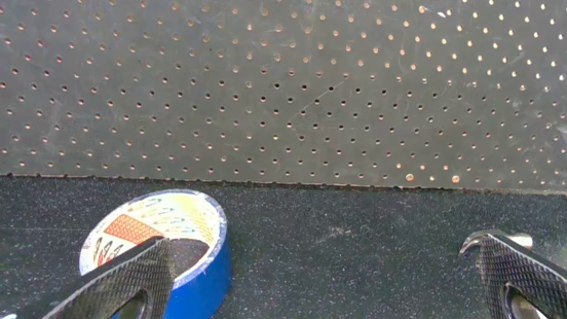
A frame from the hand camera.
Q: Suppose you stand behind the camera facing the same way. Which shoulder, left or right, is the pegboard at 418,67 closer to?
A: right
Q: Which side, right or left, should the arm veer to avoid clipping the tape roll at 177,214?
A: right
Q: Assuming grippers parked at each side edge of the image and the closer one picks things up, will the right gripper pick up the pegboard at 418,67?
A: yes
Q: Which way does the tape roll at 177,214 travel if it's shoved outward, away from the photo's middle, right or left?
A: left
